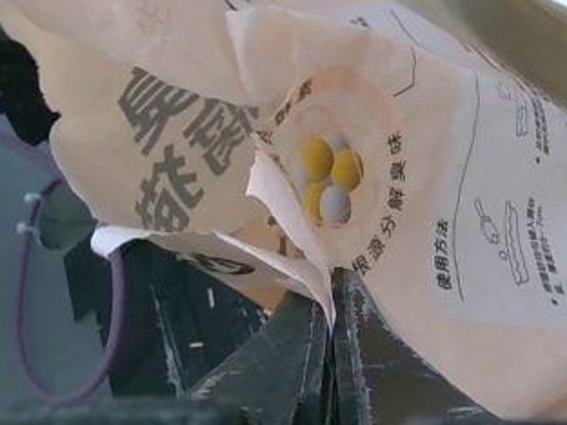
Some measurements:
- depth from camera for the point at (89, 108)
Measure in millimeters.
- 134 millimeters
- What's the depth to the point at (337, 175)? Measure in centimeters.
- 13.8 centimeters
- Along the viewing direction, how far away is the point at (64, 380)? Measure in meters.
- 0.469 meters
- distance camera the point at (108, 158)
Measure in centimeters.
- 13.8 centimeters
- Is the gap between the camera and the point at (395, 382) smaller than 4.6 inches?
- yep
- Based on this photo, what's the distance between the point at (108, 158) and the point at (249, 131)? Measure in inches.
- 1.1 inches
